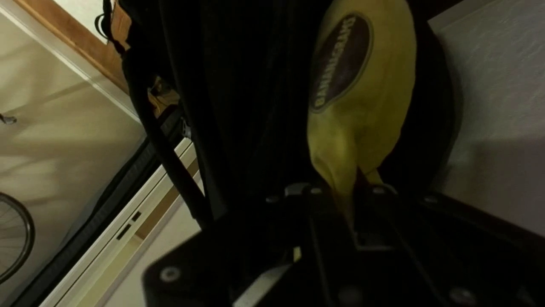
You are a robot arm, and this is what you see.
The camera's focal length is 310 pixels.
Q1. Find the real distance, not the image one, between point [4, 267] and point [84, 152].
A1. 1.00 m

Q2. Depth to point [174, 254], please.
A2. 0.09 m

Q3. Is point [115, 86] nearer than 2 m to the camera or not?
A3. No

Q4. In this picture, how far from the camera is point [39, 30]?
A4. 2.58 m

Q5. What's the distance from my viewpoint to point [84, 152]?
A5. 2.72 m

Q6. Please report the distance between the lens and point [10, 278].
A6. 2.37 m

